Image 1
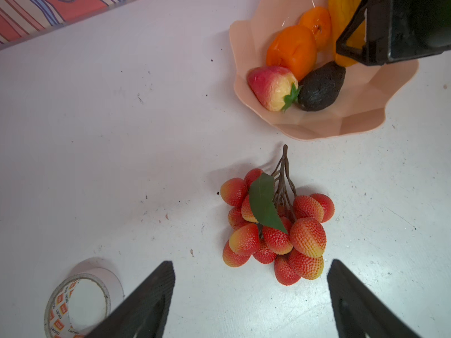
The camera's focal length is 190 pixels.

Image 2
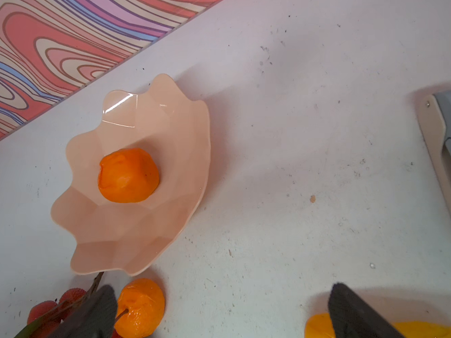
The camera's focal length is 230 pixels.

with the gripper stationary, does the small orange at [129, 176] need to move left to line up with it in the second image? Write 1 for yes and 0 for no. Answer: 0
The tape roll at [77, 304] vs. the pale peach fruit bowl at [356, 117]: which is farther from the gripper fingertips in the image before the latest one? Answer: the tape roll
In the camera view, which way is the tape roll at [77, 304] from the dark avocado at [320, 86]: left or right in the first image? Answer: left
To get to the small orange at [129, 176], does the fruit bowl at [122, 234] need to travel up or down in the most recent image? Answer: up
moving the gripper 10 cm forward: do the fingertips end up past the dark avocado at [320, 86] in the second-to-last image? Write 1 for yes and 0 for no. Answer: 0
